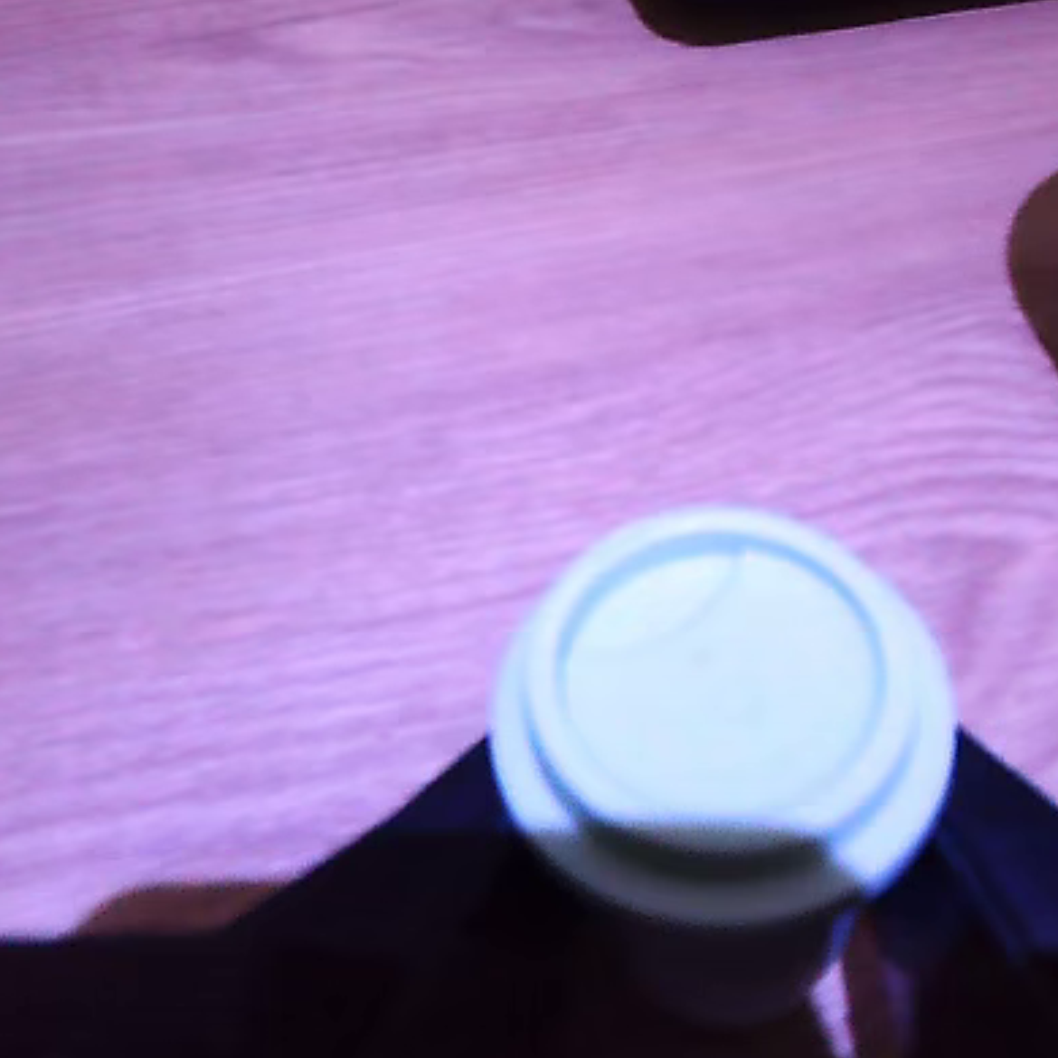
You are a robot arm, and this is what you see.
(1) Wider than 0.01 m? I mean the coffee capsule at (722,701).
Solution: Yes.
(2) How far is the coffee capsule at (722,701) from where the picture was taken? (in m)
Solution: The depth is 0.092 m.
